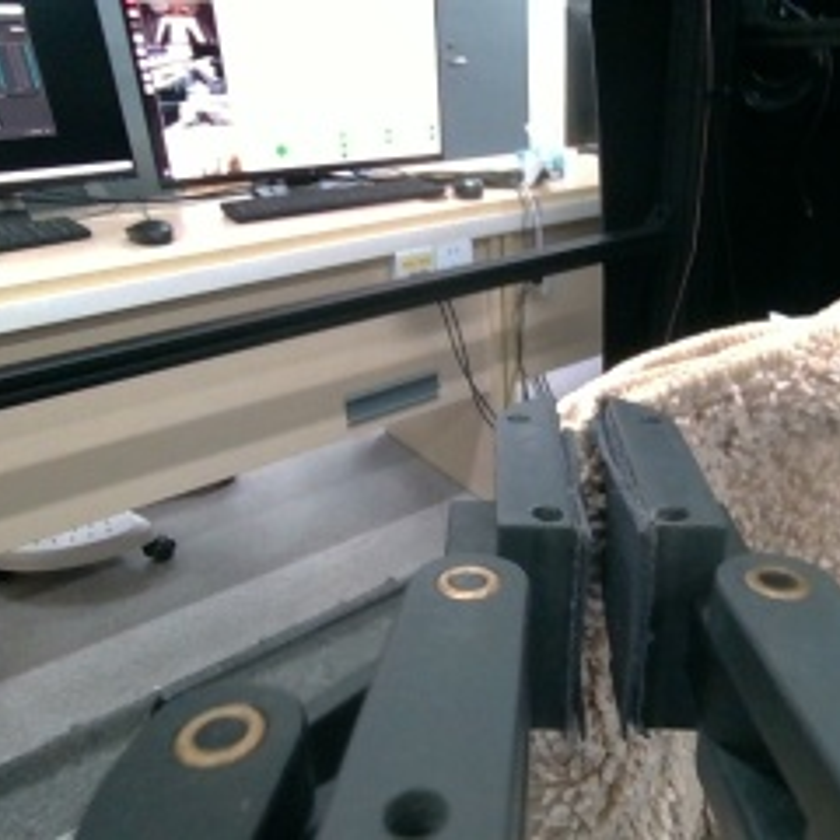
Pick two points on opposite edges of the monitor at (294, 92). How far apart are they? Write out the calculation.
Physical size ≈ 61.1 cm
Edge pixels: (141, 92), (439, 92)
Apparent size = 439 − 141 = 298 px
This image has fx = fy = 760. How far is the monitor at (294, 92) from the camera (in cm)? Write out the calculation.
Distance from the camera = focal length × physical size / apparent size = 760 × 61.1 / 298 = 155.8 cm
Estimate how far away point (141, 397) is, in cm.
124.5
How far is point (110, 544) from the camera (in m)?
1.60
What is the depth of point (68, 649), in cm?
144.0
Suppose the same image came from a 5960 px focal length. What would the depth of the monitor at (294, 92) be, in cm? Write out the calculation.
Distance from the camera = focal length × physical size / apparent size = 5960 × 61.1 / 298 = 1222.0 cm
